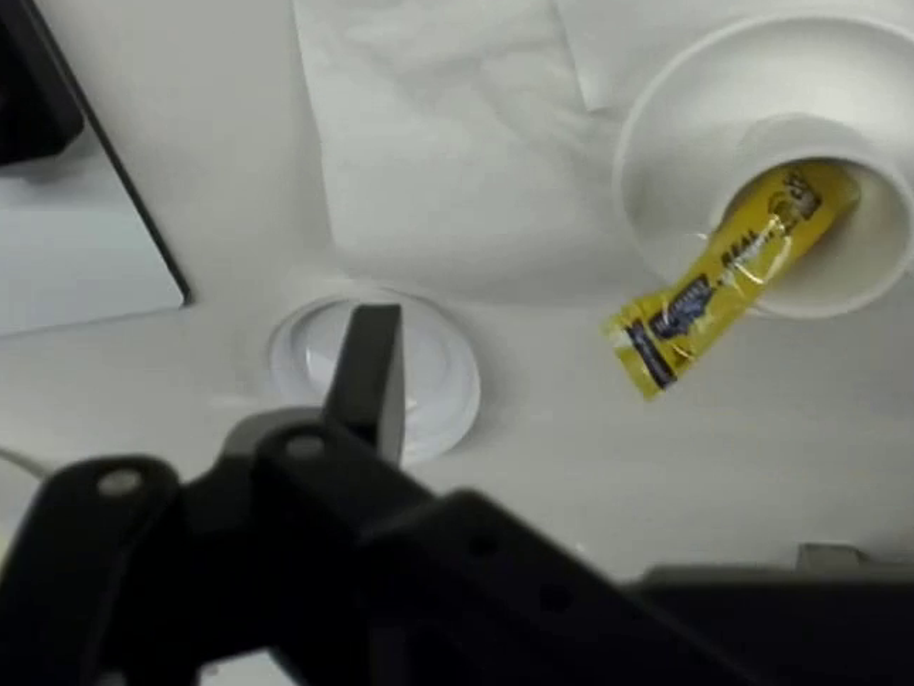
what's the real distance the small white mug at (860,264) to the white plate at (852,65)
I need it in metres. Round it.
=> 0.06m
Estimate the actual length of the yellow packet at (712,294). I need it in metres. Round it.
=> 0.09m
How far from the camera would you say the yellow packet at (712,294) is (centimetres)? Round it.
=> 32cm
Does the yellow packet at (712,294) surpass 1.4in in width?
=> No
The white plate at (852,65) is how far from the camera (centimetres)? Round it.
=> 34cm
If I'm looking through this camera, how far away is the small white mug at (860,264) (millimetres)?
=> 333mm
